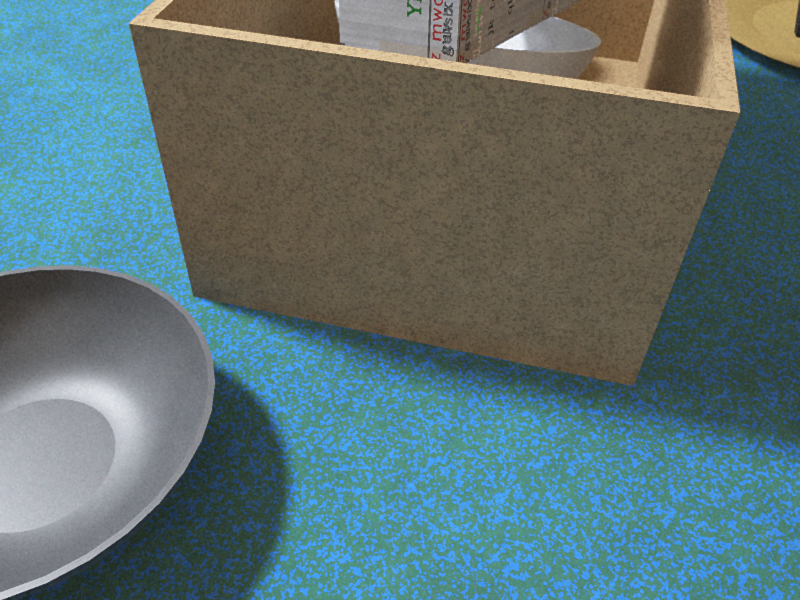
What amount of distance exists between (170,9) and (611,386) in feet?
0.965

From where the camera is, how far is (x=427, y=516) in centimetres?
35.6

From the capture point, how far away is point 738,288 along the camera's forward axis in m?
0.472

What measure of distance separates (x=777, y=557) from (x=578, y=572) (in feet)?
0.306

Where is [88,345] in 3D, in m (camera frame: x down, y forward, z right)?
(0.024, 0.405, -0.167)

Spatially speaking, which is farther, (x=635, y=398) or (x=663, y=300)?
(x=635, y=398)

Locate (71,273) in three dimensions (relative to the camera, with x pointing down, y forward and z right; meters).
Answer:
(-0.014, 0.399, -0.174)

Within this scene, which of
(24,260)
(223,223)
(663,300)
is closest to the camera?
(663,300)

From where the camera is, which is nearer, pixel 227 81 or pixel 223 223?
pixel 227 81

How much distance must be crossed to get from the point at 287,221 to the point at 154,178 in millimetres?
190

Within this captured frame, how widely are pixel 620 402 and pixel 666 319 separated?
74 mm

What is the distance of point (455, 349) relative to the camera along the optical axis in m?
0.429

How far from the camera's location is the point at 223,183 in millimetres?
386

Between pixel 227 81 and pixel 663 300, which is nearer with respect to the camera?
pixel 227 81

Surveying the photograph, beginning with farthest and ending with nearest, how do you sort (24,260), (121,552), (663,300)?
(24,260), (663,300), (121,552)

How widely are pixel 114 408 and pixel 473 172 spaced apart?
0.218m

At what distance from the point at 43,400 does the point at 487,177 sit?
25.4cm

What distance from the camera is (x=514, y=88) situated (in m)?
0.310

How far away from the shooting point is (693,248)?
49.8 cm

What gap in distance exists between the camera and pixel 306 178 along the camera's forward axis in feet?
1.214

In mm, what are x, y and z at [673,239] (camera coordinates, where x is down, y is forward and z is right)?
(-27, 342, 124)

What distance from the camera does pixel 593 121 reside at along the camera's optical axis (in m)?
0.312

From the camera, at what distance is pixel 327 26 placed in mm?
580
